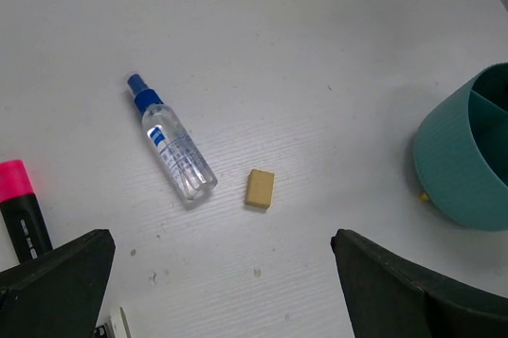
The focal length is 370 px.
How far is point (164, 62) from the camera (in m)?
0.375
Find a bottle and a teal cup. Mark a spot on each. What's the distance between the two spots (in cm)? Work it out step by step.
Bottle: at (188, 169), depth ≈ 31.6 cm
Teal cup: at (498, 188), depth ≈ 30.0 cm
Gap across the image ≈ 25.6 cm
Depth gap = 31.6 − 30.0 = 1.6 cm
Straight-line distance = √(gap across the image² + depth gap²) = √(25.6² + 1.6²) = 25.6 cm
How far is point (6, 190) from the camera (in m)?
0.292
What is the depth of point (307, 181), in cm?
36.7
